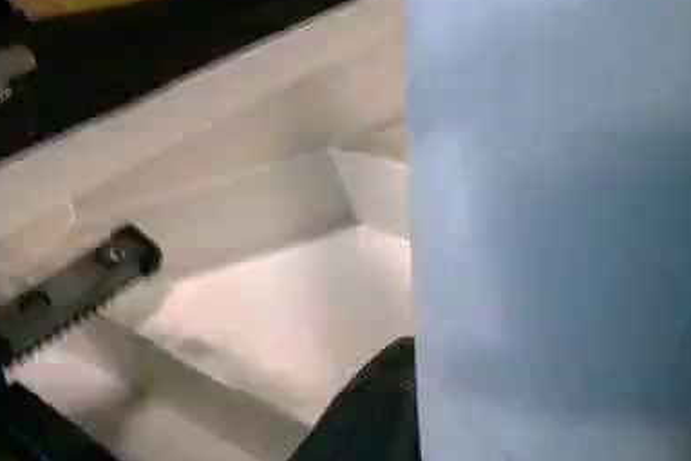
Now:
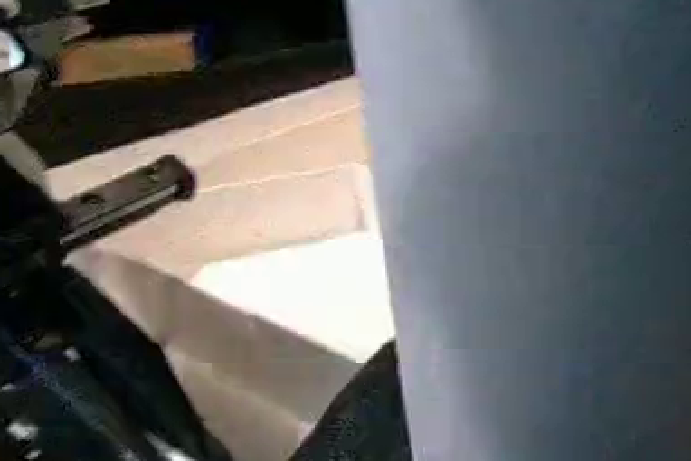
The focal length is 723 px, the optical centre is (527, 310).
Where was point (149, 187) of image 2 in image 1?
[107, 272]
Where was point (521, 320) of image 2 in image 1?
out of view
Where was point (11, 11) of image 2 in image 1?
out of view
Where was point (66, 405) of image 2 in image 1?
out of view
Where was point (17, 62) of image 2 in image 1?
out of view
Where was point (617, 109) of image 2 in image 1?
out of view
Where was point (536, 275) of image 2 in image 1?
out of view
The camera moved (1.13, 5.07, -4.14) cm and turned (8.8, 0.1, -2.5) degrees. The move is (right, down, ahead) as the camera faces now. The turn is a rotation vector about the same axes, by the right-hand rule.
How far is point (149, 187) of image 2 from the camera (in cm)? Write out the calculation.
Same point in image 1: (107, 272)
Lens distortion: small
With the camera's turn undone = (107, 272) rotated by (-8.8, -0.1, 2.5) degrees = (104, 365)
Disparity in y = 365 − 187 = 178 px
Pixels from centre = 365 − 310 = 55 px
Depth = (focal length × move down − pixels from centre × move ahead) ÷ disparity = (723 × 5.07 − 55 × (-4.14)) ÷ 178 = (3665.61 − (-227.7)) ÷ 178 = 3893.31 ÷ 178 = 21.9 cm
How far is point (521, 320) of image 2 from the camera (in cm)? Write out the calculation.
Same point in image 1: out of view, so can't triangulate
Estimated depth ≈ 5.5 cm
